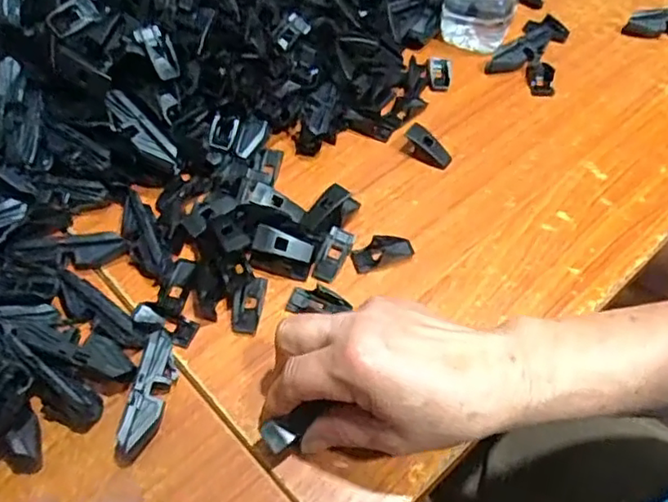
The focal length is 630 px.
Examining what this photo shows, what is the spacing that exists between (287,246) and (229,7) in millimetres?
215

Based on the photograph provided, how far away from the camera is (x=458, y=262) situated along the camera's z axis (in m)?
0.439

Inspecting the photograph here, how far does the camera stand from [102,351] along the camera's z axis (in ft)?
1.223

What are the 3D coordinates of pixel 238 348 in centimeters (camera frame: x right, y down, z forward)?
(-6.0, 6.1, 39.6)

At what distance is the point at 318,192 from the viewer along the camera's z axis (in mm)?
476

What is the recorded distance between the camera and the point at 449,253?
1.452ft

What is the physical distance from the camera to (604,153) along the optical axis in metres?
0.505

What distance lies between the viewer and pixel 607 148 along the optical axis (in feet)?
1.667

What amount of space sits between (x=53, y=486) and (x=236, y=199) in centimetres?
21.5

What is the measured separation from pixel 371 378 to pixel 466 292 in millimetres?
149

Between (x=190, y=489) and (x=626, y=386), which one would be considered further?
(x=190, y=489)

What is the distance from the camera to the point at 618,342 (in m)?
0.314

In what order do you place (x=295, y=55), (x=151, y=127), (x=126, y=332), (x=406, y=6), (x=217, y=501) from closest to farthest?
(x=217, y=501) → (x=126, y=332) → (x=151, y=127) → (x=295, y=55) → (x=406, y=6)

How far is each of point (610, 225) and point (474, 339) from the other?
0.675ft

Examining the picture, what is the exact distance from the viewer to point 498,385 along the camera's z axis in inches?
11.90

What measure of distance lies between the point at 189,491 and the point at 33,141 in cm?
26.9

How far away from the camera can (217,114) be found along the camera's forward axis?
1.569 feet

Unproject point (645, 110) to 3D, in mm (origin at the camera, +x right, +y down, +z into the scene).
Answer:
(266, -120, 537)

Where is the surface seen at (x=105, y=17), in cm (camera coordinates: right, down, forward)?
(-16.9, -17.2, 46.5)

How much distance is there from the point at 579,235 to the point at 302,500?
0.268m

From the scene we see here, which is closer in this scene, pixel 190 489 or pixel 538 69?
pixel 190 489

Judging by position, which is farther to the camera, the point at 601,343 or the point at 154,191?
the point at 154,191

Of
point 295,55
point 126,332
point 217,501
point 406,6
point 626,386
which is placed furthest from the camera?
point 406,6
